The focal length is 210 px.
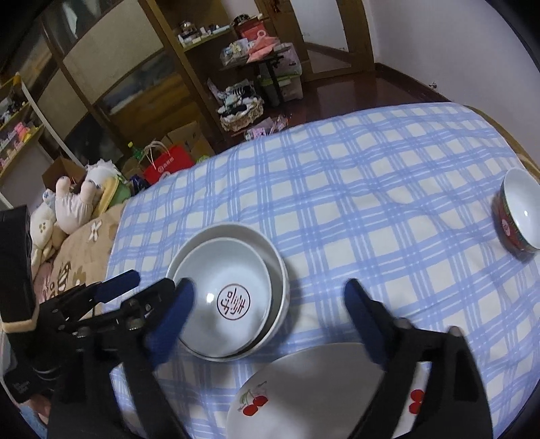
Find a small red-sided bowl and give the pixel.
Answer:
[518, 216]

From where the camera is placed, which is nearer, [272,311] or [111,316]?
[111,316]

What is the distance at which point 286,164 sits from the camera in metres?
0.32

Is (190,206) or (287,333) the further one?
(190,206)

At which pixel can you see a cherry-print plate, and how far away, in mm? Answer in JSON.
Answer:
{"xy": [321, 388], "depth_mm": 138}

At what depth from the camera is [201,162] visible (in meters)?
0.40

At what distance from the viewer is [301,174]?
296mm

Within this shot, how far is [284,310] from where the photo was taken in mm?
157

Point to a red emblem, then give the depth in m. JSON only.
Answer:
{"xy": [233, 302], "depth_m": 0.214}

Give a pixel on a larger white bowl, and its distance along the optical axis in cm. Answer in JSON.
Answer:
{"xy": [236, 229], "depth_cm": 20.4}

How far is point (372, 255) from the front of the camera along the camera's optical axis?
195 mm

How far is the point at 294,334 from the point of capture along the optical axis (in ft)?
0.61

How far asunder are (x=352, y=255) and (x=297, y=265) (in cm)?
6.0

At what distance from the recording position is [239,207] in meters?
0.30

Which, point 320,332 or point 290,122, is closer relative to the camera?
point 320,332

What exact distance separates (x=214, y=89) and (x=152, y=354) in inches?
57.37

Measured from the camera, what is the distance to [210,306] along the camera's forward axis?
0.22 m

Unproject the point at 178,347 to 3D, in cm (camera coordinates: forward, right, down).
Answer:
(21.0, -11.4, 15.5)

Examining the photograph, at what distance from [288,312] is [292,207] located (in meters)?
0.13

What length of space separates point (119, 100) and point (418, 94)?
2.21 metres

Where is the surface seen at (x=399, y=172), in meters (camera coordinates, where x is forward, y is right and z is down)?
(0.240, 0.179, -0.071)
